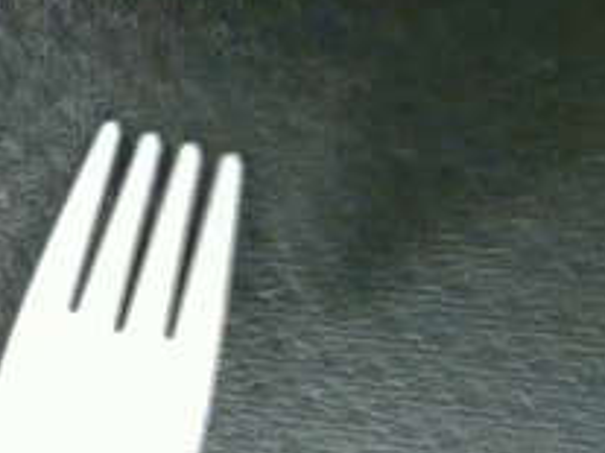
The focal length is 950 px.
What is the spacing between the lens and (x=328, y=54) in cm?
12.6

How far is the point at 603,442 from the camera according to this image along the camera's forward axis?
139 mm

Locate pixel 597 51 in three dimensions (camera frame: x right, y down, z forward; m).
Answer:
(0.035, -0.021, 0.129)

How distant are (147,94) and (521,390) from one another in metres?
0.064

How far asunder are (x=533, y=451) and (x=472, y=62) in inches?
2.11

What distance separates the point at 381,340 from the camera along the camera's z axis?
0.135 meters

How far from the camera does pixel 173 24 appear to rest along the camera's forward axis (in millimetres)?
124

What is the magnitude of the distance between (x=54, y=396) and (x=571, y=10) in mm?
84

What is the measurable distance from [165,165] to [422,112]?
0.033m

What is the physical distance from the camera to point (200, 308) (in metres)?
0.132

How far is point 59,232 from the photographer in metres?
0.128

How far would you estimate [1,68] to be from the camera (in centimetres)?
12.3

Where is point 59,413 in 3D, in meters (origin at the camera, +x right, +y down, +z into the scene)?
(-0.035, 0.027, 0.134)

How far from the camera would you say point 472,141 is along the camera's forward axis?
13.0 centimetres

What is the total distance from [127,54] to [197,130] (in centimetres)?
1.3

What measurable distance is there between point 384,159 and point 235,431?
0.141 feet

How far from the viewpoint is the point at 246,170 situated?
0.422ft

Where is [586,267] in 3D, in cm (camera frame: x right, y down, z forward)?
(3.5, 0.6, 13.4)
